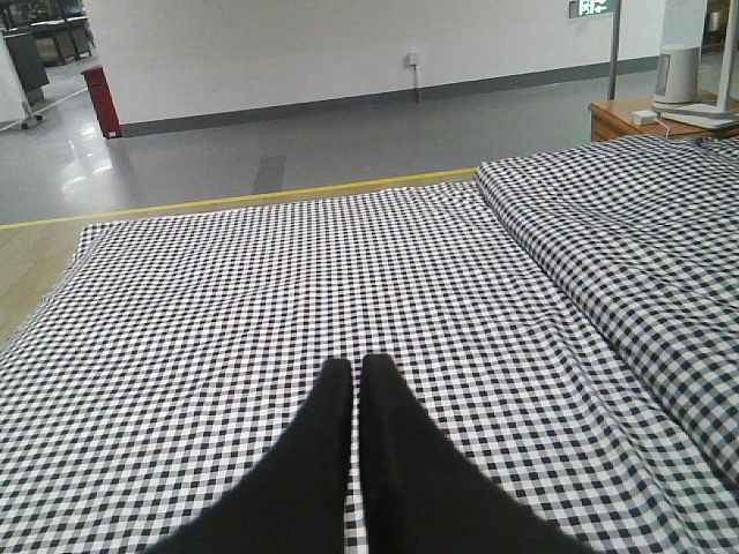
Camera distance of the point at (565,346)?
82.4 centimetres

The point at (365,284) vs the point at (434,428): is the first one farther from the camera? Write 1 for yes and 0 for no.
1

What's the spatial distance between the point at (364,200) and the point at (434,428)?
137.7 centimetres

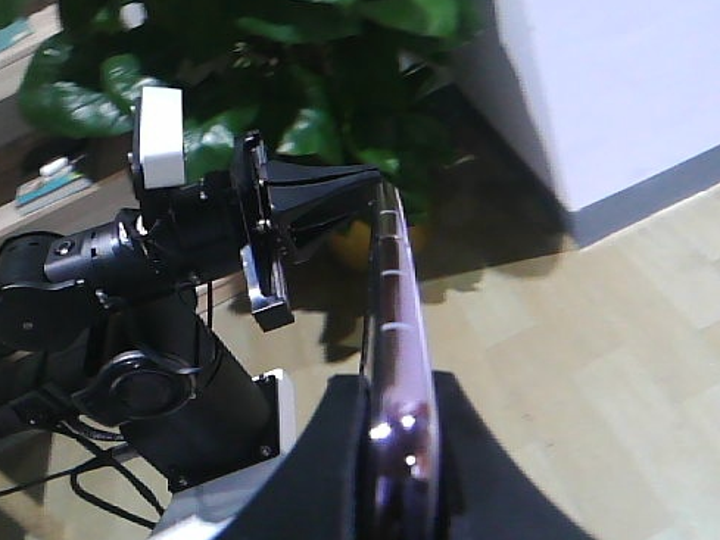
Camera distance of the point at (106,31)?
124.5 centimetres

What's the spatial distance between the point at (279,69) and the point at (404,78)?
23.0 centimetres

